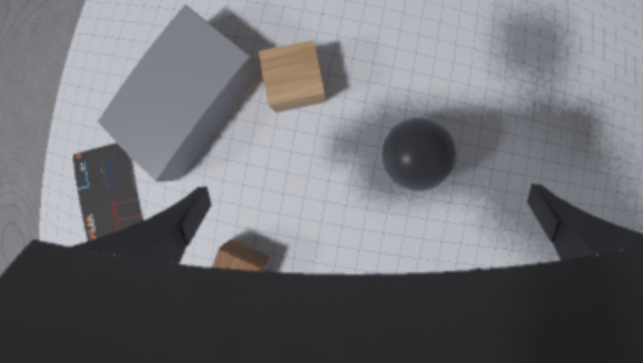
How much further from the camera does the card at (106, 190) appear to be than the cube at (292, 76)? Approx. 3.7 cm
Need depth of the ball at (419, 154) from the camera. Approx. 18.6 cm
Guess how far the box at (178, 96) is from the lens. Approx. 19.4 cm
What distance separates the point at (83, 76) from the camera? Approx. 23.1 cm
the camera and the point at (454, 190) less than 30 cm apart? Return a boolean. True
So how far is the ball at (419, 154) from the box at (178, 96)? Approx. 13.5 cm
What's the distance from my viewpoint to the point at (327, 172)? Approx. 22.9 cm
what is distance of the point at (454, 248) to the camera Approx. 23.0 cm
